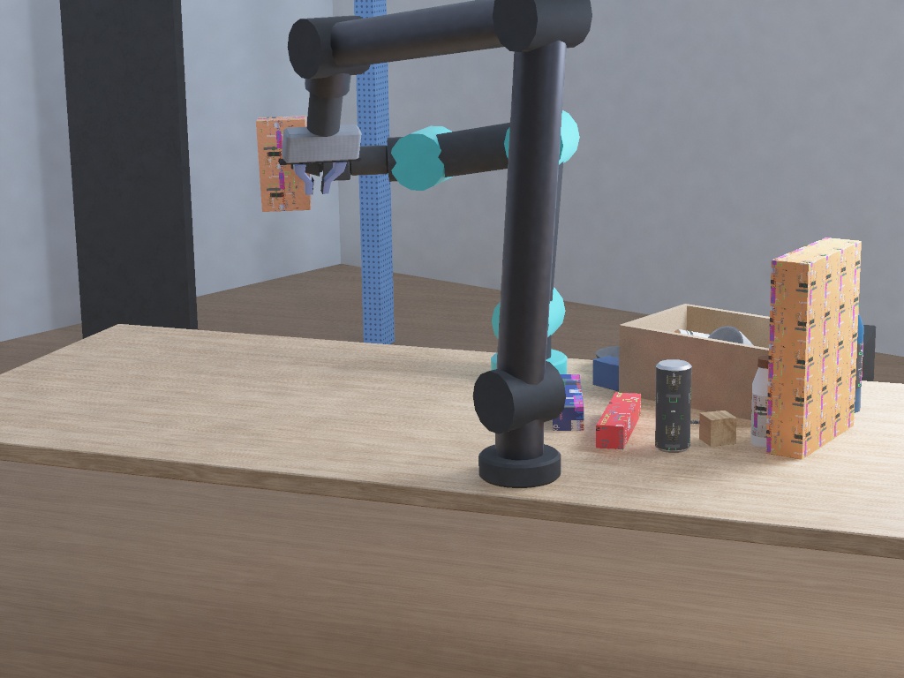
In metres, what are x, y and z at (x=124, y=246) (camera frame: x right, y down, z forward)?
(-1.074, -0.302, 5.764)

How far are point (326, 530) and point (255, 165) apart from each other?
2875 mm

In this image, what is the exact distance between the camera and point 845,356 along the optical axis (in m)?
2.710

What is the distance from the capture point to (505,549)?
156.19 inches

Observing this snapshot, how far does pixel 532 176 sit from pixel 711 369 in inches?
24.02

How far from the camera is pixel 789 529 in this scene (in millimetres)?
2342

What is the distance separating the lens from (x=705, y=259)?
19.650ft

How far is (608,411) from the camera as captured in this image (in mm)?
2746

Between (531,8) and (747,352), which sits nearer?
(531,8)

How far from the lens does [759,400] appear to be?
104.94 inches

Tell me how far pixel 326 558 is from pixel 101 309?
2.193 meters

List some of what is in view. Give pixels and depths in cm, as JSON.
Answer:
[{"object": "can", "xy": [673, 406], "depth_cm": 263.7}]

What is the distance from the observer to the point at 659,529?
7.896 feet

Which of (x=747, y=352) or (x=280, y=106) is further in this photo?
(x=280, y=106)

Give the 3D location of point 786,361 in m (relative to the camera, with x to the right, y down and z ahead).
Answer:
(0.493, 0.033, 2.596)

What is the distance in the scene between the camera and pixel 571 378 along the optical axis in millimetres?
2931

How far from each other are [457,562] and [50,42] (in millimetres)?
2872

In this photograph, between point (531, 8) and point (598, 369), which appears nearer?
point (531, 8)
